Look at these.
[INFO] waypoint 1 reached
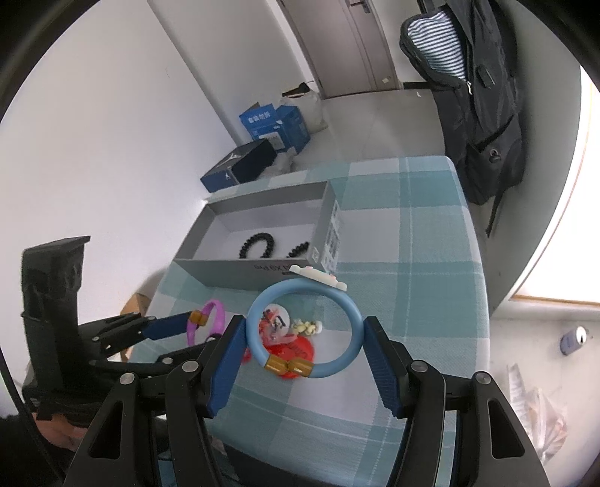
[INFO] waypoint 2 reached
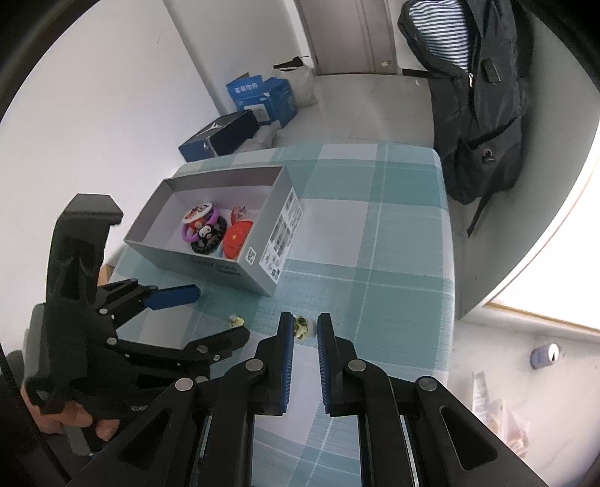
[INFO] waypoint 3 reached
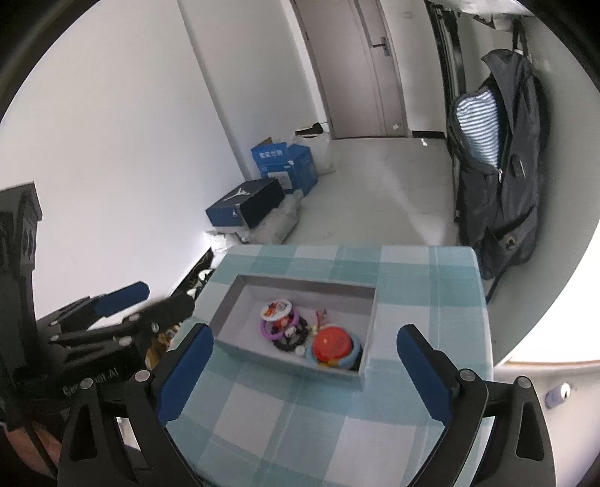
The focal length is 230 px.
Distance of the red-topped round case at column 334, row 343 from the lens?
9.5 in
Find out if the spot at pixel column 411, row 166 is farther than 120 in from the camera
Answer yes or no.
No
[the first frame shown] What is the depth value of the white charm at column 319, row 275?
4.3 in
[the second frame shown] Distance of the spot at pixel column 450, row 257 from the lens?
6.6 in
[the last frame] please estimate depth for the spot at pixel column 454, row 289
10.1 in
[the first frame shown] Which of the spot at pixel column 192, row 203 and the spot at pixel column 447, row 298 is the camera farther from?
The spot at pixel column 192, row 203
